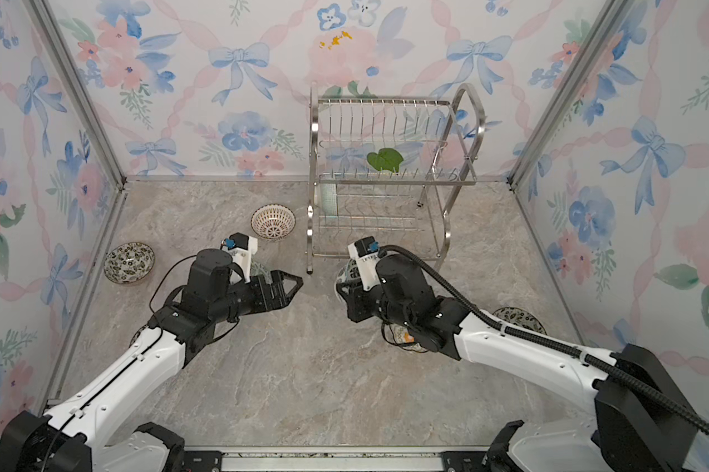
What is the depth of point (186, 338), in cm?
57.6
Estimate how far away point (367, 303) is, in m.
0.740
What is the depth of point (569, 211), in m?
1.044
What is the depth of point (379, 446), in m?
0.788
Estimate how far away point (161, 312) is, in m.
0.612
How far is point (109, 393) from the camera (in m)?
0.475
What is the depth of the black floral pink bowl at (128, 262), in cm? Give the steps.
Opposite edges: (110, 280), (147, 243)
Actual size ≈ 12.2 cm
Size in the image = √((147 − 110)² + (280 − 243)²) = 52 px
Focal length ≈ 420 px
Depth = focal length × actual size / size in the image = 420 × 12.2 / 52 = 98.5 cm
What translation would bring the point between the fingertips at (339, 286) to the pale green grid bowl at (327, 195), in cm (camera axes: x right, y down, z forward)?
-0.9, -19.8, 18.4
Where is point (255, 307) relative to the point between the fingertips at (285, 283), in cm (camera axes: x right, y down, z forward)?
-5.1, 2.9, -8.7
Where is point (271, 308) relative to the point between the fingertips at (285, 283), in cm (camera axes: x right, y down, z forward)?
-2.1, 2.7, -9.9
